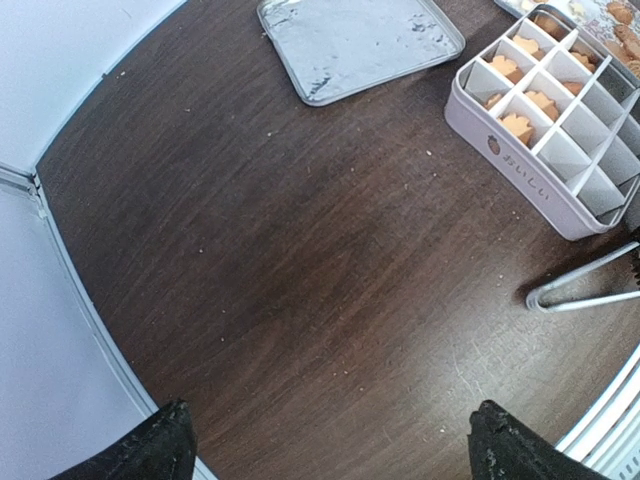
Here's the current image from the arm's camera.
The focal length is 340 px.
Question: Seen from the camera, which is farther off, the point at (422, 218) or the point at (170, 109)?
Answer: point at (170, 109)

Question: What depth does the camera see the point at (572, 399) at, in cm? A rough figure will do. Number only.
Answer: 24

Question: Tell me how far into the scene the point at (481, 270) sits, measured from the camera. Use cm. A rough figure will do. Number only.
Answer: 27

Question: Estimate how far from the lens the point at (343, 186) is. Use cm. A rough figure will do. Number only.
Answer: 29

